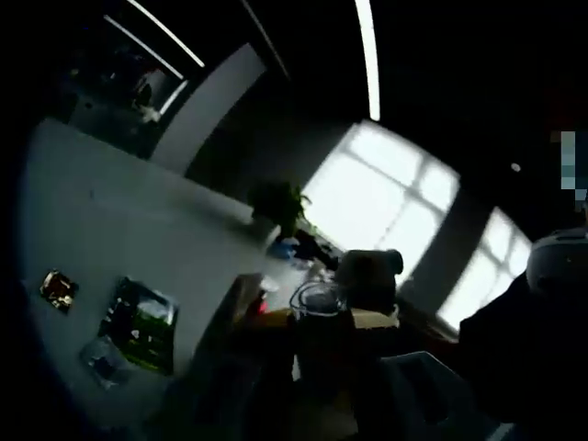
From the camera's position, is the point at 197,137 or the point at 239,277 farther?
the point at 197,137

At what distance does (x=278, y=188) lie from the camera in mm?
1050

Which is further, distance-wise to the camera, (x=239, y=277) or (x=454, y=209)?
(x=454, y=209)

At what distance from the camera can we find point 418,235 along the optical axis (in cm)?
212.2

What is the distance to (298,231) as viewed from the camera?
1230 millimetres

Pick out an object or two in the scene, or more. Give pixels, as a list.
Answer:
- white bench (138, 230)
- sachets (138, 324)

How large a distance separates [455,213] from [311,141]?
2154mm

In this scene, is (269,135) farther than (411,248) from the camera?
Yes

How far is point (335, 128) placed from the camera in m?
2.465

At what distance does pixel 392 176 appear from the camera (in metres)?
2.264

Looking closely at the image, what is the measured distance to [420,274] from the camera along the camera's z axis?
6.765 ft

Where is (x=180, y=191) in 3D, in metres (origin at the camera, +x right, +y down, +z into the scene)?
(-0.636, -0.167, 0.771)

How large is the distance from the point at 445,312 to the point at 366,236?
1.514 m

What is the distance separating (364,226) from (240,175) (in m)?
1.877

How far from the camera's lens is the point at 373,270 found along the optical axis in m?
0.213

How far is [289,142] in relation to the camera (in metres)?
2.561

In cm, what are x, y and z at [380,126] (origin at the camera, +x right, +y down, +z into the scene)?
(94.7, -139.3, 235.4)

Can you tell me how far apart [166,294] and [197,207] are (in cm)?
59.8
